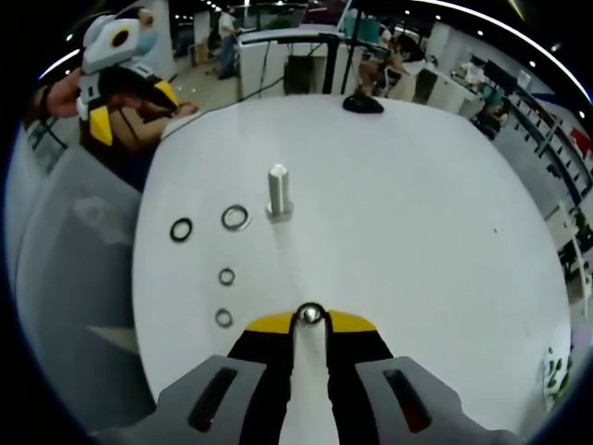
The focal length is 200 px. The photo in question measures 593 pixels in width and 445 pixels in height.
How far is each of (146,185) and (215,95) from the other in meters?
2.839

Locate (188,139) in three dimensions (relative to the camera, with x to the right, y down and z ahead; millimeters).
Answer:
(-225, -170, 310)

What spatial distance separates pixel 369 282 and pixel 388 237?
0.064 metres

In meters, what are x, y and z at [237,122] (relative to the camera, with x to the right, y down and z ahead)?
(-0.131, -0.207, 0.339)

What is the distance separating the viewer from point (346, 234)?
0.734 feet

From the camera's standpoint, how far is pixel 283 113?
0.365m

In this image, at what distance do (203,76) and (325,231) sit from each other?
4.689m

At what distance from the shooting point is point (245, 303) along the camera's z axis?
0.578 ft

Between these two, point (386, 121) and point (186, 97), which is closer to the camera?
point (386, 121)

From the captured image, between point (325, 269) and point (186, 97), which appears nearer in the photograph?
point (325, 269)

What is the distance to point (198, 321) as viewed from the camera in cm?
16.1

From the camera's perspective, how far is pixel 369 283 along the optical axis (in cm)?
19.5

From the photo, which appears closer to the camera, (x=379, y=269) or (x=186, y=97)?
(x=379, y=269)

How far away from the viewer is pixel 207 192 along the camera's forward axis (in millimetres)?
244

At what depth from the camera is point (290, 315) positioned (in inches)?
3.98

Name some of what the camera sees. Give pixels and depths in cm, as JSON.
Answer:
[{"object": "large upright bolt", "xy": [279, 194], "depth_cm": 19.4}, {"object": "small upright bolt", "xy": [311, 313], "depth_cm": 12.4}]

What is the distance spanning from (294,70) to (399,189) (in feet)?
7.185

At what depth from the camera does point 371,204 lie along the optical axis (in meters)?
0.250
